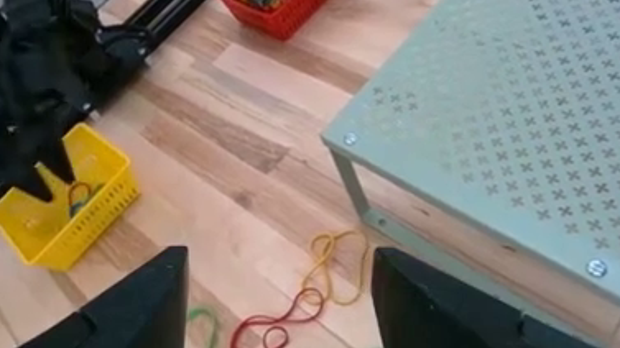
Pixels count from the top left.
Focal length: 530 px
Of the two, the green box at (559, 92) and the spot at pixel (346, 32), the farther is the spot at pixel (346, 32).
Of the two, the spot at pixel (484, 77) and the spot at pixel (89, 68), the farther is the spot at pixel (89, 68).
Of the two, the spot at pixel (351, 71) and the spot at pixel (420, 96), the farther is the spot at pixel (351, 71).
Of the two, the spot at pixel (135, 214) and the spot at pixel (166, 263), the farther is the spot at pixel (135, 214).
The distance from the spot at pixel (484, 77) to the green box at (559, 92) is 48 millimetres.
